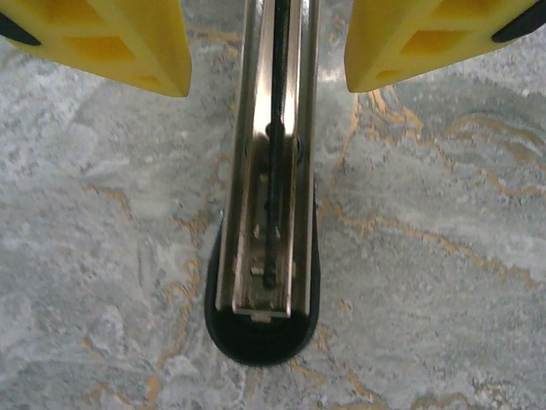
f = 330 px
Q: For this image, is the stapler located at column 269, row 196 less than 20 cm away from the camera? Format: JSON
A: {"value": true}
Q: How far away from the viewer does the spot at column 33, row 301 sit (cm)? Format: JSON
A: {"value_cm": 10.2}
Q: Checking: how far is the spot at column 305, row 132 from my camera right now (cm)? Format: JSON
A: {"value_cm": 9.5}
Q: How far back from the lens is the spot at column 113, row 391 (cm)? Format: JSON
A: {"value_cm": 9.6}
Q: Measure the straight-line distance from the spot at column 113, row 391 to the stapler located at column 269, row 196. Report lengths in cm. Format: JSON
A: {"value_cm": 7.3}
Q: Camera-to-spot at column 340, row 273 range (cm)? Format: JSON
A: {"value_cm": 10.7}
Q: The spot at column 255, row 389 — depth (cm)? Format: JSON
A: {"value_cm": 9.8}
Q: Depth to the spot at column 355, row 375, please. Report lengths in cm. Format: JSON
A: {"value_cm": 10.0}
